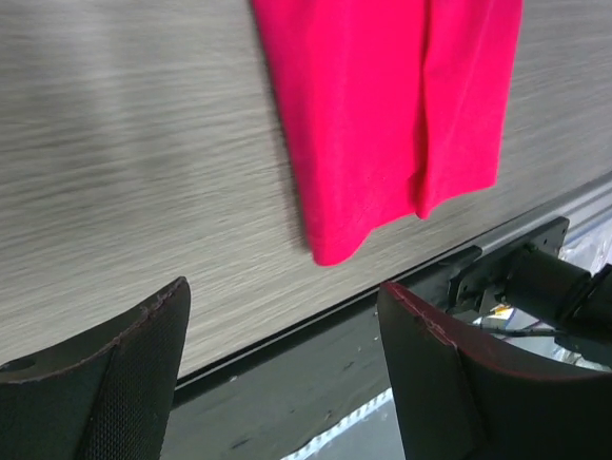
Less than 0.17 meters between the lens and pixel (559, 16)? True or false? -> False.
Less than 0.59 meters between the lens and pixel (372, 153)? True or false? -> True.
Less than 0.3 meters between the lens and pixel (169, 157)? True or false? -> True.
Less than 0.8 meters between the lens and pixel (337, 403)? True or false? -> True.
Less than 0.066 meters between the lens and pixel (133, 416)? True or false? -> False.
Less than 0.4 meters between the lens and pixel (250, 48)? True or false? -> True.
how far away is pixel (142, 113) from the camera in this shot
[m] -> Approximately 0.164 meters.
